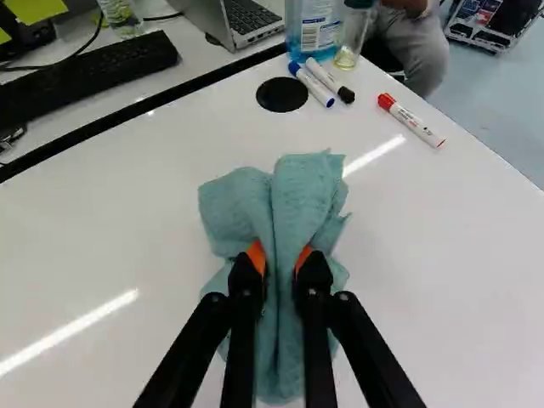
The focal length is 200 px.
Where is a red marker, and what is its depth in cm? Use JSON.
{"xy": [405, 116], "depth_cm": 31.1}
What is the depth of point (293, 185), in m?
0.135
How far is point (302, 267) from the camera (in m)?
0.119
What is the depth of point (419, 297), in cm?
21.7
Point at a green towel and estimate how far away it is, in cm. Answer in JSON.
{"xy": [287, 208], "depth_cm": 13.0}
